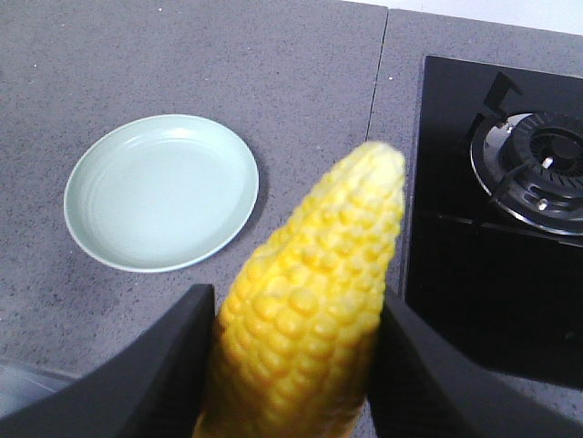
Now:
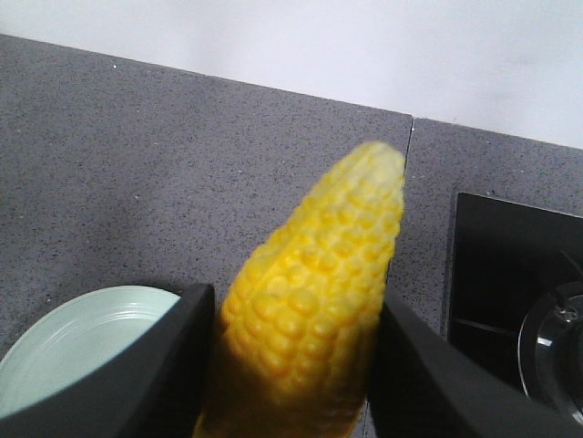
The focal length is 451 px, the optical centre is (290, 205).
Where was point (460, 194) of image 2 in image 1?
[427, 58]
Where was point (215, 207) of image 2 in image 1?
[231, 73]
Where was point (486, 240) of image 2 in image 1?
[447, 86]
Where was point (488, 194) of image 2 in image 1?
[449, 56]
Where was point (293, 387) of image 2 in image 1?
moved
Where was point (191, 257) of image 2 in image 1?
[216, 105]
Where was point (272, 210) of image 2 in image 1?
[278, 73]
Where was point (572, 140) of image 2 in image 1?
[515, 18]
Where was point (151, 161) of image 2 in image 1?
[176, 43]
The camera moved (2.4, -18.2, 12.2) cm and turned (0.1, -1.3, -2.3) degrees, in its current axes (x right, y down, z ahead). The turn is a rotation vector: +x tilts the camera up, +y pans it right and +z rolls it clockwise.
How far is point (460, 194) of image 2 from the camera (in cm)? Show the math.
Same point in image 1: (427, 58)
Lens distortion: small
Without the rotation = (427, 58) rotated by (-0.1, 1.3, 2.3) degrees = (444, 64)
Shift in y = 64 - 194 = -130 px
Pixels from centre = 64 - 205 = -141 px
Depth = (focal length * move down - pixels from centre * move ahead) / shift = (451 * (-18.2) - (-141) * 12.2) / (-130) = (-8208.2 - (-1720.2)) / (-130) = -6488 / (-130) = 49.9 cm
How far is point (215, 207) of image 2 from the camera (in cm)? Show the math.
Same point in image 1: (231, 73)
Lens distortion: small
Without the rotation = (231, 73) rotated by (-0.1, 1.3, 2.3) degrees = (247, 72)
Shift in y = 72 - 207 = -135 px
Pixels from centre = 72 - 205 = -133 px
Depth = (focal length * move down - pixels from centre * move ahead) / shift = (451 * (-18.2) - (-133) * 12.2) / (-135) = (-8208.2 - (-1622.6)) / (-135) = -6585.6 / (-135) = 48.8 cm
